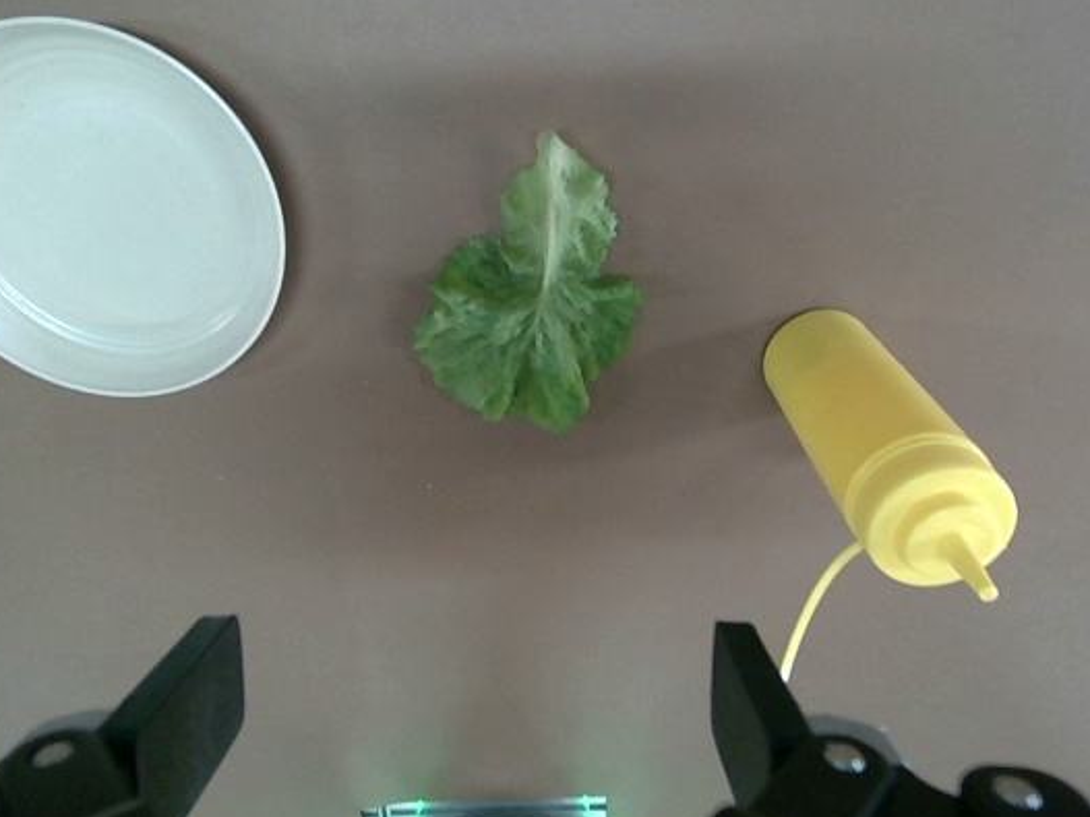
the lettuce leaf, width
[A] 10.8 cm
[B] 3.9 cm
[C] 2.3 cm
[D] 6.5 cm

A

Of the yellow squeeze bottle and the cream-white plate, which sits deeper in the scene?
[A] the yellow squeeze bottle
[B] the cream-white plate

B

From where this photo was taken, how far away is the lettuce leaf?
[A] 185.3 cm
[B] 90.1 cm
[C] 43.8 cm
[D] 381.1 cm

C

